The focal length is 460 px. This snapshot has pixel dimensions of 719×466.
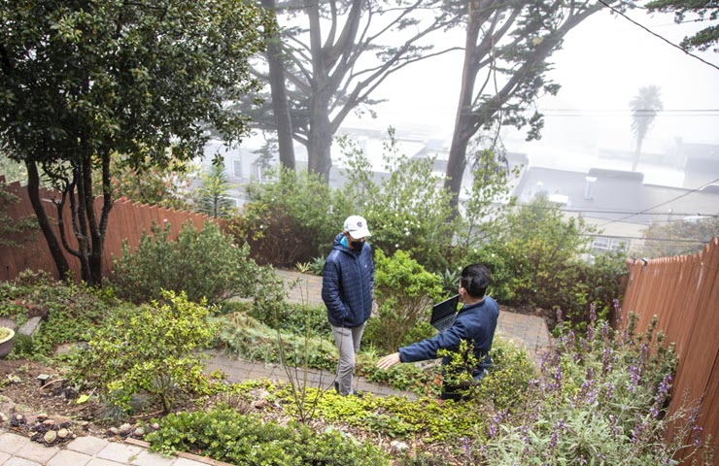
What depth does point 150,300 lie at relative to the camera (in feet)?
18.9

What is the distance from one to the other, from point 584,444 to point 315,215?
25.0 feet

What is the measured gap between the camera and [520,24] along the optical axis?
14.5 metres

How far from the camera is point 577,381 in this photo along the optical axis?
10.7 feet

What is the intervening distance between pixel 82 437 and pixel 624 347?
3.98m

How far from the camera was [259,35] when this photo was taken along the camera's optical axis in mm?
5688

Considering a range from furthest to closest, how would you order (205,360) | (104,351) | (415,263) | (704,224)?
(704,224)
(415,263)
(205,360)
(104,351)

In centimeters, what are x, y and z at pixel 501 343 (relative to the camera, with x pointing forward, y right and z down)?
(539, 167, 130)

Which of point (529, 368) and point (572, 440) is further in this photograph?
point (529, 368)

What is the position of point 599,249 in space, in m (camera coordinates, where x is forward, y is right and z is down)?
(8.82, 4.61, 0.33)

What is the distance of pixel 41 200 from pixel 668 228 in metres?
15.9

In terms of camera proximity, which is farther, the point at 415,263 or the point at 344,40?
the point at 344,40

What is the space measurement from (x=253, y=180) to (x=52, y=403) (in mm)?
7733

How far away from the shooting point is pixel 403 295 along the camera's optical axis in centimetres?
557

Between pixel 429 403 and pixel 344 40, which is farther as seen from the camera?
pixel 344 40

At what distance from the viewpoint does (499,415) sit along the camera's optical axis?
2.66 metres

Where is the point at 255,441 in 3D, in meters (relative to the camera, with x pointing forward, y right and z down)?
(2.88, -0.66, 1.31)

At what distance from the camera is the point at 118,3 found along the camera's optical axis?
4375 millimetres

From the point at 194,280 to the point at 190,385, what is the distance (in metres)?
2.24

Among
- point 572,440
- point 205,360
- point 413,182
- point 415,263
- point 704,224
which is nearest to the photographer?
point 572,440

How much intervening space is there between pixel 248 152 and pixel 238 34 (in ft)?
44.3

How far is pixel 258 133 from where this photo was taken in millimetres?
17562

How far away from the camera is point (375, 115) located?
58.0 feet
